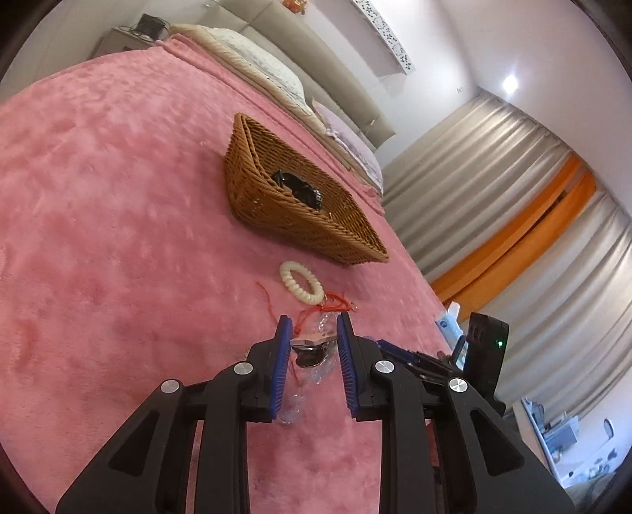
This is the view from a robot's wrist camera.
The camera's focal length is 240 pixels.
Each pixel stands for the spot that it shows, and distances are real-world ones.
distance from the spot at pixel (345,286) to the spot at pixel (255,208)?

My estimate is 17.4cm.

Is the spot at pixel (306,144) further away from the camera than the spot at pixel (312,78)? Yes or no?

No

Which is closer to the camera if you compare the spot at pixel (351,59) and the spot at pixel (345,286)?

Pretty sure it's the spot at pixel (345,286).

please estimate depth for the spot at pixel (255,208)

Roughly 22.9cm.

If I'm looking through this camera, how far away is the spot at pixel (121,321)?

The depth is 9.1cm.

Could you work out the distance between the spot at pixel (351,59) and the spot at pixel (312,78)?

Close to 47.1cm.

